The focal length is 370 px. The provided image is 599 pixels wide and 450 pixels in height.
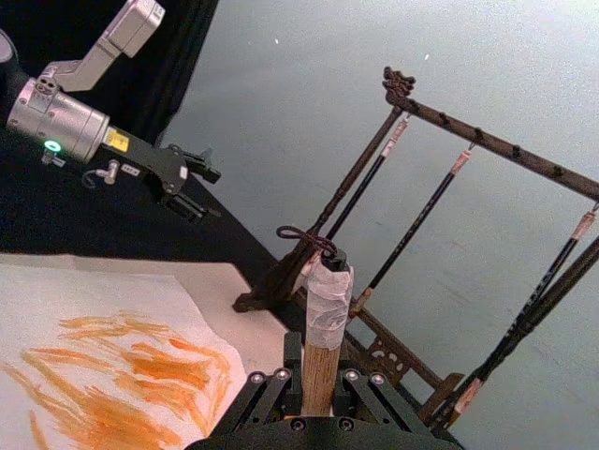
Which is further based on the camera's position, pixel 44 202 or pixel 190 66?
pixel 190 66

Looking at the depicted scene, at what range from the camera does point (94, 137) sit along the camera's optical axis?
1.216 ft

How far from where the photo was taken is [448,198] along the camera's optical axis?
0.55 m

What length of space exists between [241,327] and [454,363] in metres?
0.31

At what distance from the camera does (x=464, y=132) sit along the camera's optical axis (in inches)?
15.44

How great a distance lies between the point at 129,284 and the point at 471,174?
0.48 m

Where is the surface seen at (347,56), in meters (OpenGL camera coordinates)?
(0.095, 0.319, -0.694)

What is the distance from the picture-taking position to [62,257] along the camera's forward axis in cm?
40.5

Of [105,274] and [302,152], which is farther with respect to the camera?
[302,152]

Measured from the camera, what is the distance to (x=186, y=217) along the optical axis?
41.7 cm

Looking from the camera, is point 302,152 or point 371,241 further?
point 302,152

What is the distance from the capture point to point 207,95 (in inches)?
37.43

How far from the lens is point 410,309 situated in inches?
22.42

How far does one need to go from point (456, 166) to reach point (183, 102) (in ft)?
2.74

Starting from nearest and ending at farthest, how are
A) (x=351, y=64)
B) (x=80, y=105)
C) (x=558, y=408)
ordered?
1. (x=80, y=105)
2. (x=558, y=408)
3. (x=351, y=64)

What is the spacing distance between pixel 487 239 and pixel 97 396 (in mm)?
495

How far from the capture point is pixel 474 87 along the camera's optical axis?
54.7 centimetres

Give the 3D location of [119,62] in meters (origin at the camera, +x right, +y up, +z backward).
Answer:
(-0.448, 0.410, -0.920)

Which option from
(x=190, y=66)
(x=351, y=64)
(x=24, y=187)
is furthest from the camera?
(x=190, y=66)

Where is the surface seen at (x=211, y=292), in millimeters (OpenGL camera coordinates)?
(-117, -92, -506)

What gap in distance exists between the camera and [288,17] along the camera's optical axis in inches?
31.54

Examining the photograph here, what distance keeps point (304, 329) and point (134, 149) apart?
0.33 m

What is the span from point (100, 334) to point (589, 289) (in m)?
0.55
